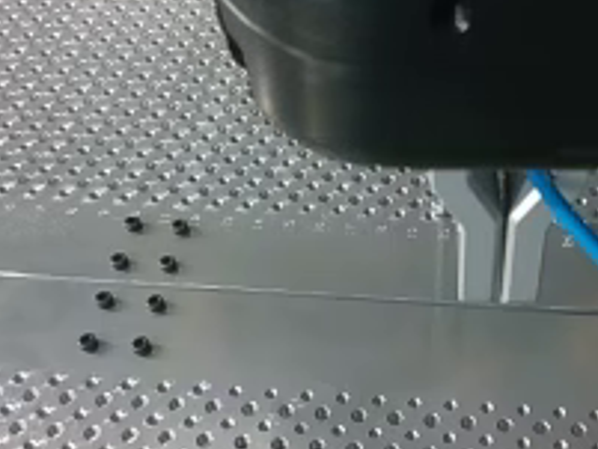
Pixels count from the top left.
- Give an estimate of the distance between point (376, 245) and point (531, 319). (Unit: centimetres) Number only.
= 11.0
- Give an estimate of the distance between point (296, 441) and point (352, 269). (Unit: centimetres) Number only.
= 12.0
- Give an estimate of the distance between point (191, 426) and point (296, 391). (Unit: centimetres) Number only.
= 5.8
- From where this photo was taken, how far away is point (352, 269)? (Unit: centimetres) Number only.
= 55.9
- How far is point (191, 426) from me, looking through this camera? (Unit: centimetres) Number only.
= 49.8
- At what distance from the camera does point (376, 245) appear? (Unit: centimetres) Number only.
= 57.0
